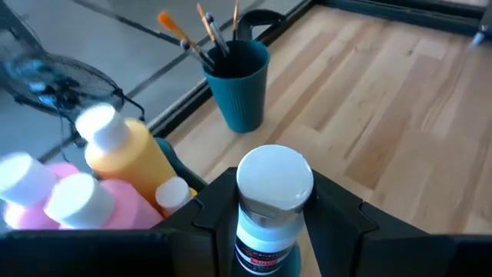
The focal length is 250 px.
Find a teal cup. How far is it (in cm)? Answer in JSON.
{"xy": [236, 79], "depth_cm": 26.8}
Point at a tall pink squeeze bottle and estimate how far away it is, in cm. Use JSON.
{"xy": [89, 204], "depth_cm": 13.1}
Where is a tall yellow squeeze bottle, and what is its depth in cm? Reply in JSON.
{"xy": [125, 157], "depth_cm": 17.8}
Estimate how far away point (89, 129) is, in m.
0.162
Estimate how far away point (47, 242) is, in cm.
3.4
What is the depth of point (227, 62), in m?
0.319
